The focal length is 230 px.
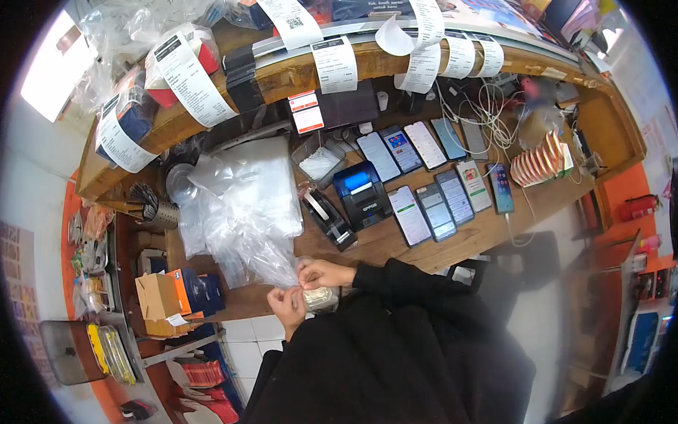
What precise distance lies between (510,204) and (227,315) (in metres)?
0.953

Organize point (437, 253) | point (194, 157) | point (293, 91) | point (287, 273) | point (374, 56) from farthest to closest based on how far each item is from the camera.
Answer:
point (194, 157) → point (437, 253) → point (287, 273) → point (293, 91) → point (374, 56)

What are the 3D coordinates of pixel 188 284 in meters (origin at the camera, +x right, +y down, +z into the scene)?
(-0.393, 0.189, 0.467)

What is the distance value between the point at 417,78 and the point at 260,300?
25.13 inches

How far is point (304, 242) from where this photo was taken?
59.9 centimetres

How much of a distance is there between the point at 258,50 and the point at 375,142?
46.1 cm

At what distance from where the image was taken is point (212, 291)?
0.533 metres

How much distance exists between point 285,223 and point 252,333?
1.187m

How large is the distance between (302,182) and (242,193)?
18.1 cm

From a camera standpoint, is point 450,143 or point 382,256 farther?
point 450,143

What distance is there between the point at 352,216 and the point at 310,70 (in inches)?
14.06

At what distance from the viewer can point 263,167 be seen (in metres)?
0.610

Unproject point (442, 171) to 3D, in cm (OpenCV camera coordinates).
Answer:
(30.9, -12.0, 61.7)

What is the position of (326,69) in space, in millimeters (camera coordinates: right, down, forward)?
(-19, -198, 267)

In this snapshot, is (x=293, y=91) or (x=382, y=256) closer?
(x=293, y=91)

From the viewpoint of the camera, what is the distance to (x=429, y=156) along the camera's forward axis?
2.053ft

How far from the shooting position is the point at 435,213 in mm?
590

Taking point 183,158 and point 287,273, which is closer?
point 287,273

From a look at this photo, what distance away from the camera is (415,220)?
59.2 centimetres

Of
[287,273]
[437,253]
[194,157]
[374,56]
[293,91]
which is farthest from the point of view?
[194,157]

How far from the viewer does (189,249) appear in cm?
61.1

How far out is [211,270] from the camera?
596 mm

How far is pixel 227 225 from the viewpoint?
0.554 metres
